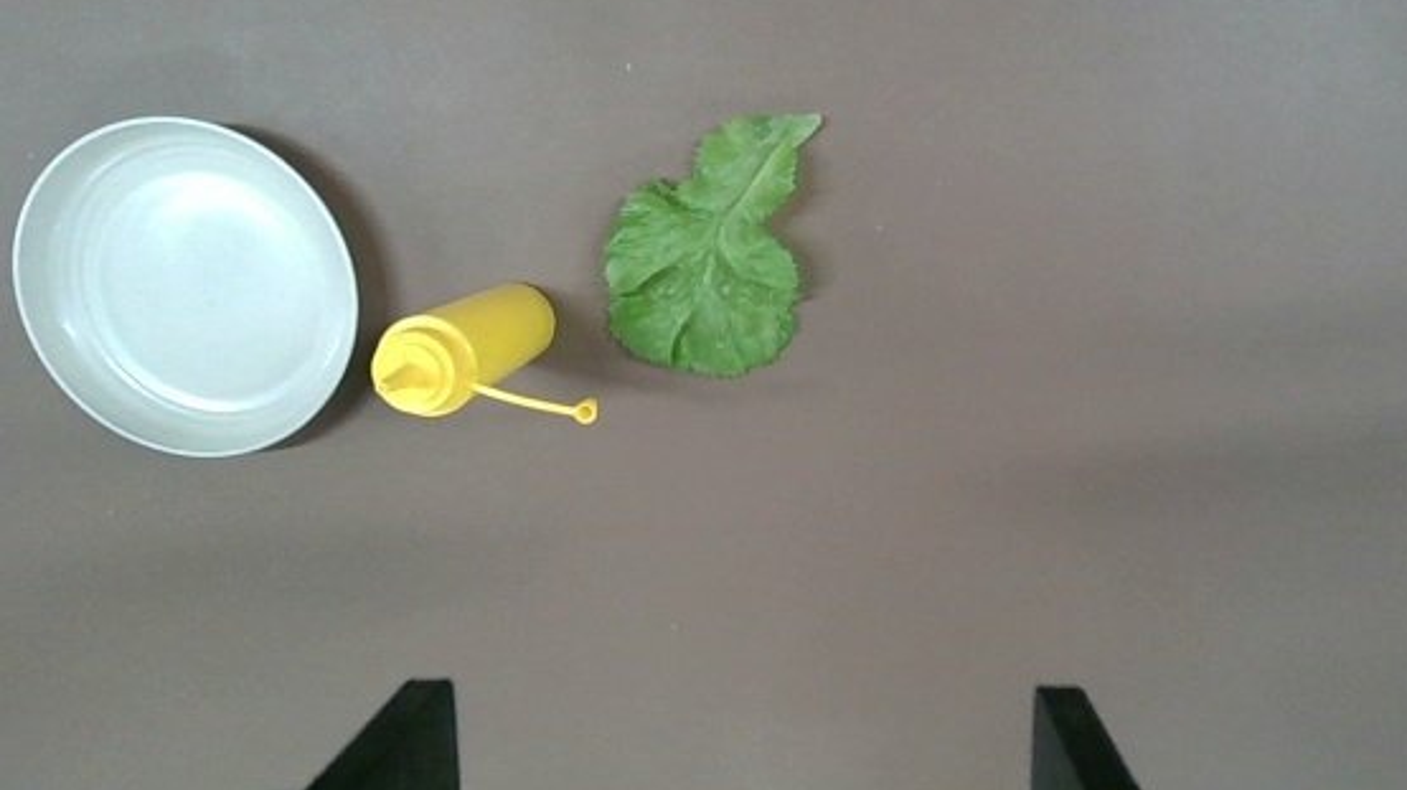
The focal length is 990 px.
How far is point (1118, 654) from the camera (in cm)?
62.6
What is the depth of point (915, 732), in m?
0.640
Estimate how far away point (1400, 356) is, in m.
0.585
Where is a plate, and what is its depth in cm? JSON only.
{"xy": [184, 278], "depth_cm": 57.9}
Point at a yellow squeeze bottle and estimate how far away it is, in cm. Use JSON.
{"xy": [448, 354], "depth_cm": 44.5}
